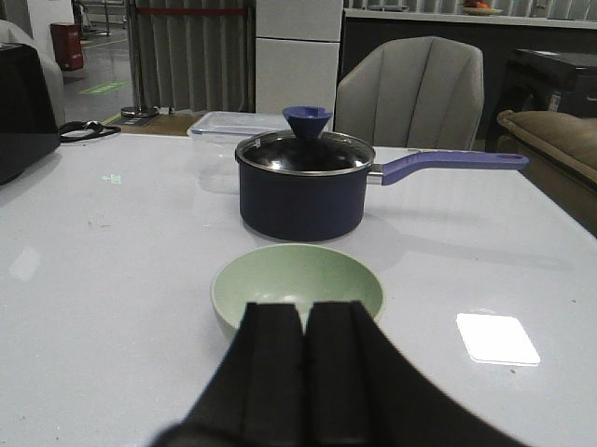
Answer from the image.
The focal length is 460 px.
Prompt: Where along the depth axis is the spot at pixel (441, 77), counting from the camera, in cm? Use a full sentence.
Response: The distance from the camera to the spot at pixel (441, 77) is 158.8 cm.

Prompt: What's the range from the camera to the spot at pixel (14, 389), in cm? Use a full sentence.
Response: In this image, the depth of the spot at pixel (14, 389) is roughly 32.8 cm.

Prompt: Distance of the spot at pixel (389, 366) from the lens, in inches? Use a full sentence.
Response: The spot at pixel (389, 366) appears at a camera distance of 3.4 in.

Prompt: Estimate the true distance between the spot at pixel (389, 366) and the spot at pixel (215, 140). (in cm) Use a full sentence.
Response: The direct distance between the spot at pixel (389, 366) and the spot at pixel (215, 140) works out to 62.7 cm.

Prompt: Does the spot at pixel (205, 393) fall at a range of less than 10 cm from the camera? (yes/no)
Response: Yes.

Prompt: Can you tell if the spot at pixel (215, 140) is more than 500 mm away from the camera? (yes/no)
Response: Yes.

